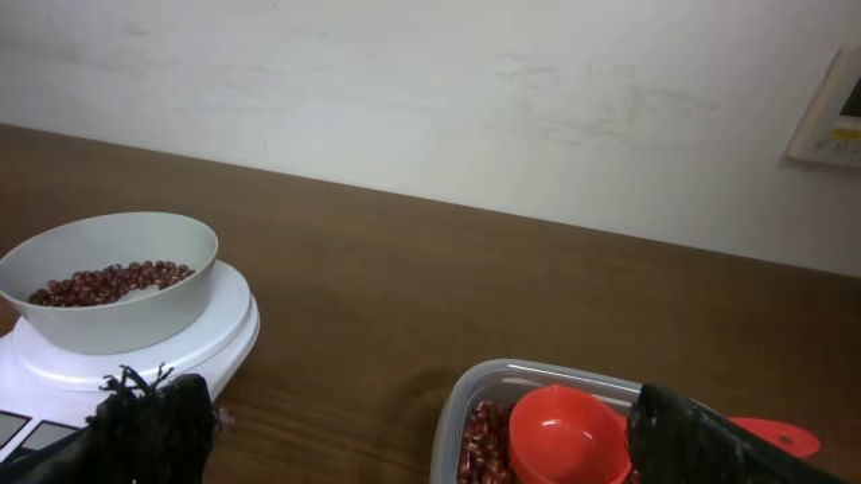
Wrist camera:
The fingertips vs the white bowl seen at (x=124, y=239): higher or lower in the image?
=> lower
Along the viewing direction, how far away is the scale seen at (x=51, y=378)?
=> 25.6 cm
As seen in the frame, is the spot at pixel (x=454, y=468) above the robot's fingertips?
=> no
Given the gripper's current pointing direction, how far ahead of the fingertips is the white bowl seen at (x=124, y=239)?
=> 22.9 cm
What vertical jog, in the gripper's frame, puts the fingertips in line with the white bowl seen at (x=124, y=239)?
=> 6.6 cm down
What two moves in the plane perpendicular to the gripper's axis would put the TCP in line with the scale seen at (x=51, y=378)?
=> 22.3 cm to the left, then 10.9 cm down
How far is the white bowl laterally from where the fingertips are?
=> 23.4 cm to the left
